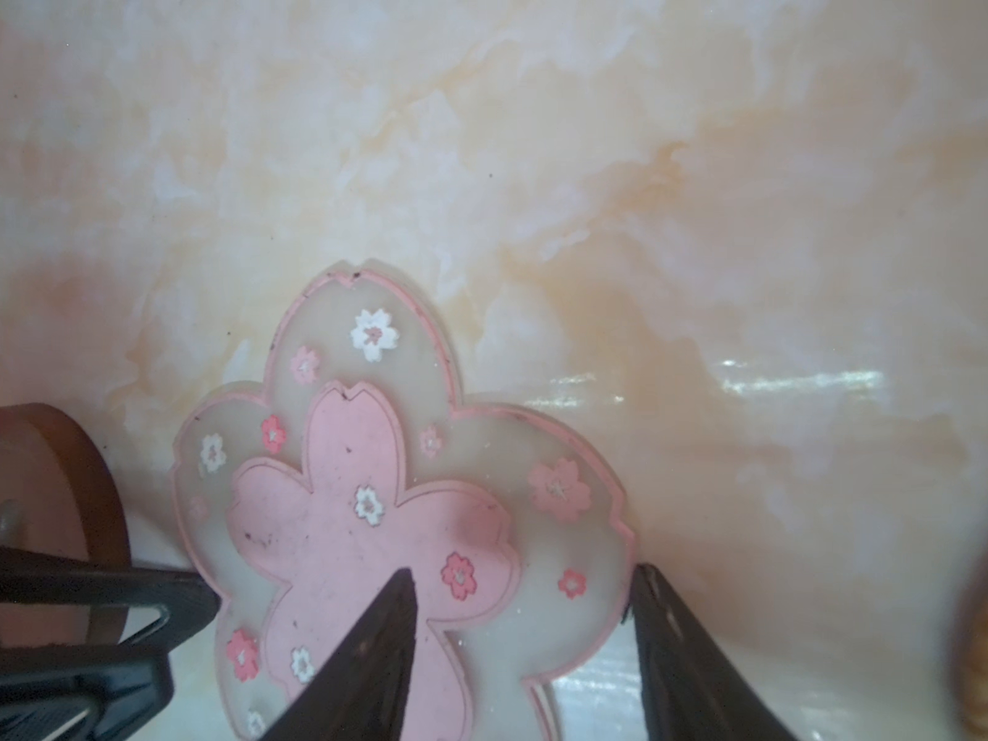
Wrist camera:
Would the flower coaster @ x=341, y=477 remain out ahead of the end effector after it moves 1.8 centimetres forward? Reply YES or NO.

YES

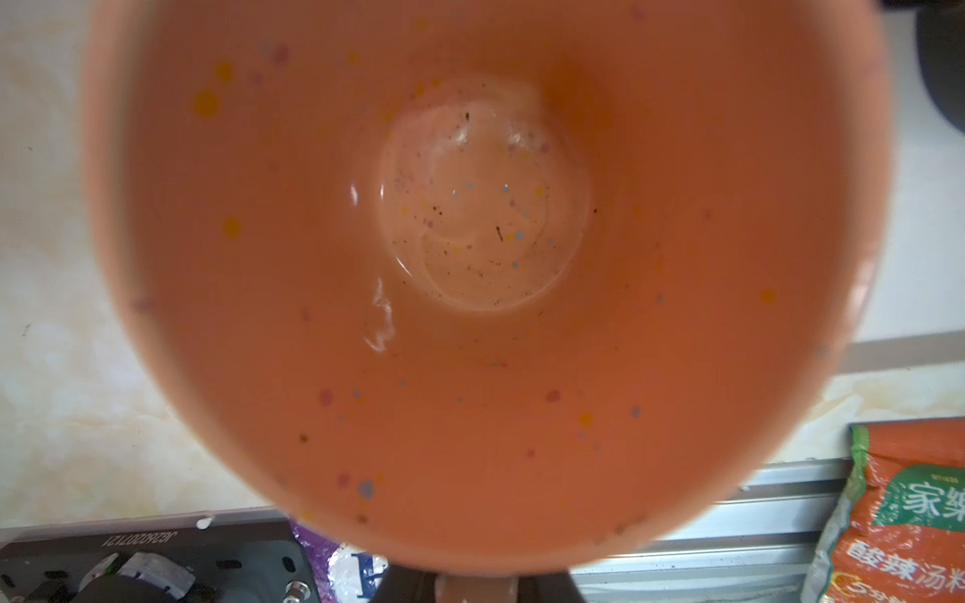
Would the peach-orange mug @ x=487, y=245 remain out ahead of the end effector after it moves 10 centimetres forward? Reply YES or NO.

NO

